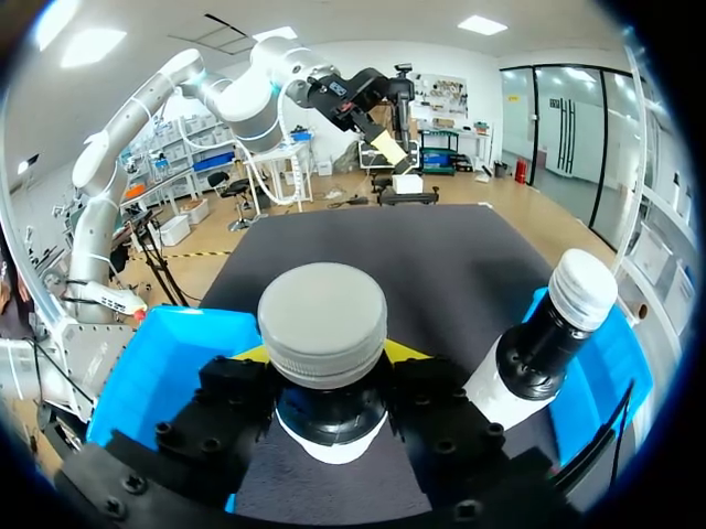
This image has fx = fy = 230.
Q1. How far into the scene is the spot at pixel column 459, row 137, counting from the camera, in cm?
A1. 351.6 cm

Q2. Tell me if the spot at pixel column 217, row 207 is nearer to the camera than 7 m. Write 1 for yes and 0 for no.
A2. 1

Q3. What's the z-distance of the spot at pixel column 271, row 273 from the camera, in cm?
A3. 40.4 cm

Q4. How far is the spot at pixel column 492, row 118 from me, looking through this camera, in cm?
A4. 322.0 cm

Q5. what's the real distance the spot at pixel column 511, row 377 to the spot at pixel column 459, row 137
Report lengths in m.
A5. 4.651 m

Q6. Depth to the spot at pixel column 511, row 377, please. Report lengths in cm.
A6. 9.2 cm

